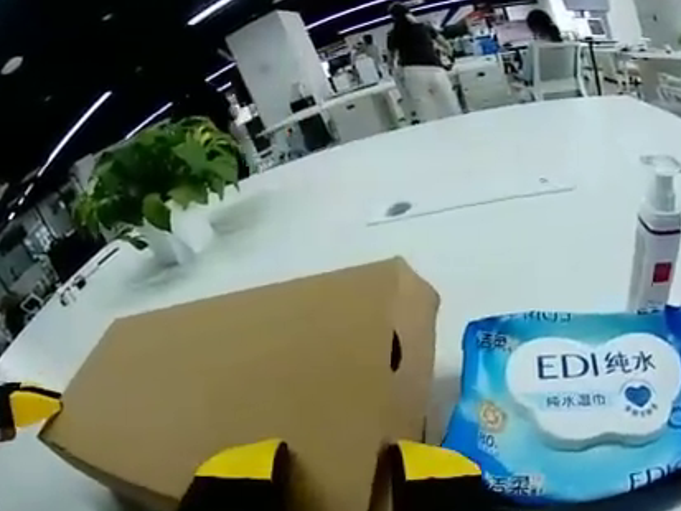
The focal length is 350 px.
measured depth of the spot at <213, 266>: 0.6 m.
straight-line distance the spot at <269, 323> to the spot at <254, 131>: 5.8 m.
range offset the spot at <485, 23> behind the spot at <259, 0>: 0.8 m.
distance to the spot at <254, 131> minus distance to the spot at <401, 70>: 3.0 m.
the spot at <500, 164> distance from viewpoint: 0.5 m.
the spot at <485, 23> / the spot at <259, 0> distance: 3.8 m.
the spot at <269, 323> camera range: 0.2 m.
